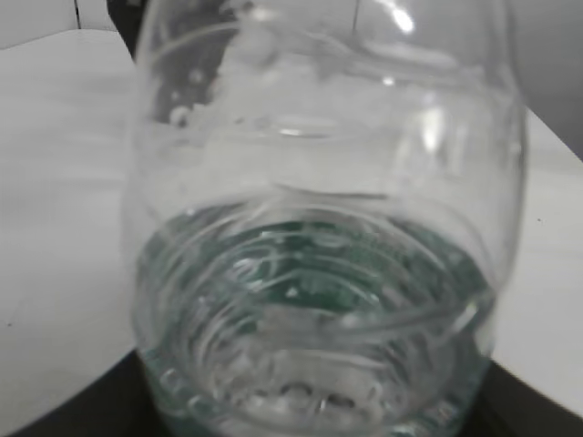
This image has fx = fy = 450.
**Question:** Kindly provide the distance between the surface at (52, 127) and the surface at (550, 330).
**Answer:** 0.37 meters.

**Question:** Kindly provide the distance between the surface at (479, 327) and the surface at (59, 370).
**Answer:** 0.18 meters.

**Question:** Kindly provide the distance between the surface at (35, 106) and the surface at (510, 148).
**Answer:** 0.42 meters.

